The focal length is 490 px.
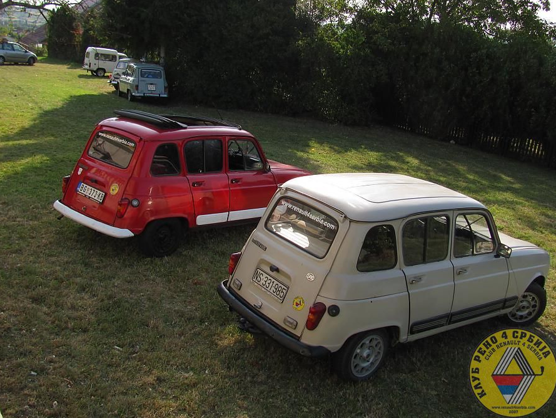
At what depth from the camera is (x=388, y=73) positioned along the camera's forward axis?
20156 millimetres

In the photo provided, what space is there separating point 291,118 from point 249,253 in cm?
1697

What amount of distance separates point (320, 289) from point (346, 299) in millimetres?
234

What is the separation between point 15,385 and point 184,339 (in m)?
1.51

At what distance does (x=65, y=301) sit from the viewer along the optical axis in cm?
525

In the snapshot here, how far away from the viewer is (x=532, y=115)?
16776 millimetres

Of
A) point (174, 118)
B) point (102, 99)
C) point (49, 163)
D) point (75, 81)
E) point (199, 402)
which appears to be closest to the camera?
point (199, 402)

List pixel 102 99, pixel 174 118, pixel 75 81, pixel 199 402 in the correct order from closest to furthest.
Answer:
pixel 199 402 → pixel 174 118 → pixel 102 99 → pixel 75 81

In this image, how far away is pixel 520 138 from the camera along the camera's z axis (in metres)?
17.8

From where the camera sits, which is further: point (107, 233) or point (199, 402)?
point (107, 233)

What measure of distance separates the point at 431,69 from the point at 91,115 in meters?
12.4

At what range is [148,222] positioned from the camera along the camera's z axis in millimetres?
6238

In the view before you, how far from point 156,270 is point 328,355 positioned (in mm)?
2828

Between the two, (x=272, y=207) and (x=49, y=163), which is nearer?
(x=272, y=207)

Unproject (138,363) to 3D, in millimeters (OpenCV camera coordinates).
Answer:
(-1263, 1399, 4438)

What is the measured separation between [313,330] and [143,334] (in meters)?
1.79

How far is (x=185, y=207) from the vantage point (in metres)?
6.58

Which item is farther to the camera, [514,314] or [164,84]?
[164,84]

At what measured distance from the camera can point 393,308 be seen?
448cm

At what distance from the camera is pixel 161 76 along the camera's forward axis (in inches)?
838

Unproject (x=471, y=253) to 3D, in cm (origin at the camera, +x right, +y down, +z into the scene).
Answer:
(202, 46, 512)

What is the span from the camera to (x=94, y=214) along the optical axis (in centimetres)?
627

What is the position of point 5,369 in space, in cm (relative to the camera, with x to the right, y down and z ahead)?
(-229, 135, 412)
